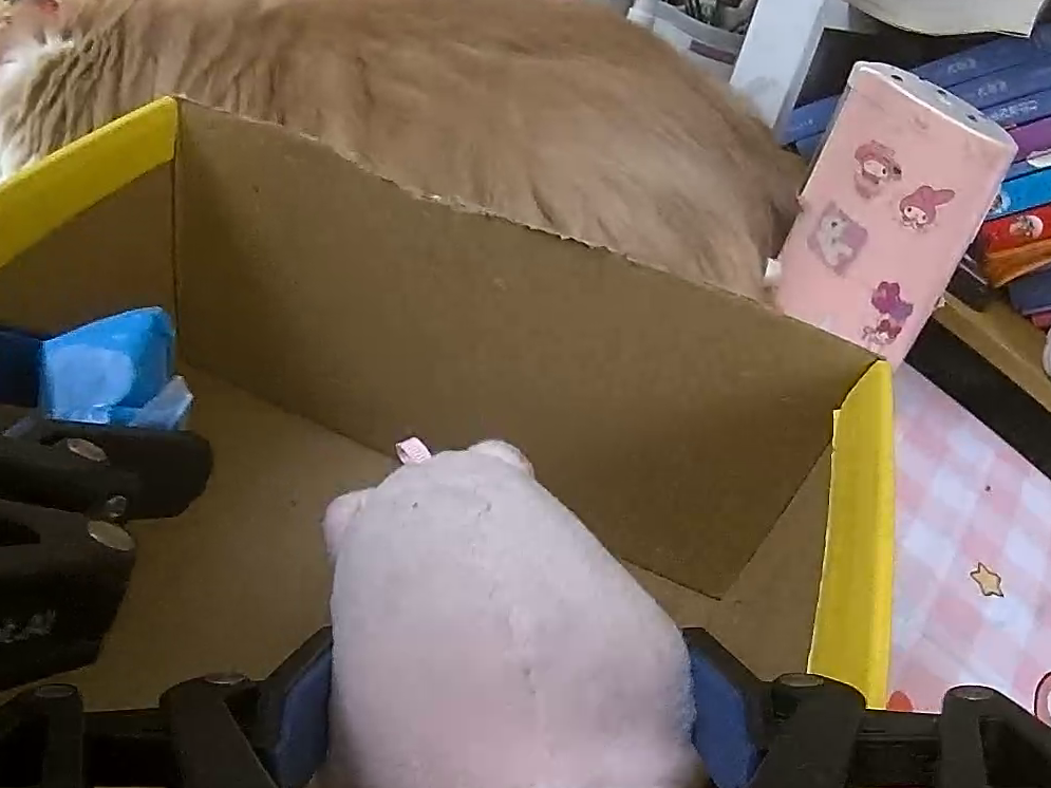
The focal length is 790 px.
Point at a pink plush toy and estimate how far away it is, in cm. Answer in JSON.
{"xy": [506, 673], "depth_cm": 11.1}
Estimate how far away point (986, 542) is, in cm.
33.7
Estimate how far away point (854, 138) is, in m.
0.31
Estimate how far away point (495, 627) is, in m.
0.11
